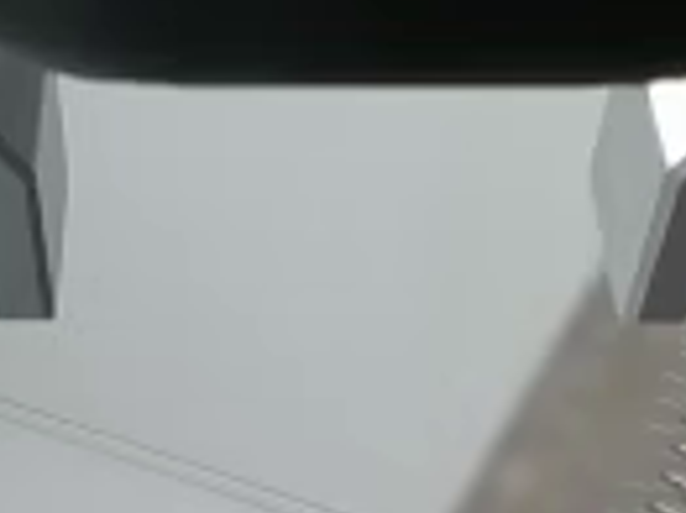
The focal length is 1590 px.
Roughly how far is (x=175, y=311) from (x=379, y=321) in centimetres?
21.9

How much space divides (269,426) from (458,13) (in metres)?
1.515

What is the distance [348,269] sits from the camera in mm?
1476

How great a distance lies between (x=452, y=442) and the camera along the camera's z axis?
1.519 m

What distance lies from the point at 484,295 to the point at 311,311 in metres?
0.175

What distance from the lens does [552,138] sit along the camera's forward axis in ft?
4.397

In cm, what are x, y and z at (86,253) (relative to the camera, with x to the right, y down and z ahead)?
(-25.9, -0.2, 158.9)

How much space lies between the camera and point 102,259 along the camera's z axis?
1583 millimetres

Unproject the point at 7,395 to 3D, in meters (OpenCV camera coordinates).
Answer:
(-0.365, 0.152, 1.716)

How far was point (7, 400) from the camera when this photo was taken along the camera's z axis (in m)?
1.722

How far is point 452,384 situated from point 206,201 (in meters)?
0.287

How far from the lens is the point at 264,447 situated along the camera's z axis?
5.273ft

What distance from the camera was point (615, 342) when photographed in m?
0.657

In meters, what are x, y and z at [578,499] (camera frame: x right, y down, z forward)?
(0.081, 0.084, 0.560)

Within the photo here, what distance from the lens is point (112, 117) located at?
1507 mm

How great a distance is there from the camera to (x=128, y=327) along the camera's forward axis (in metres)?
1.609
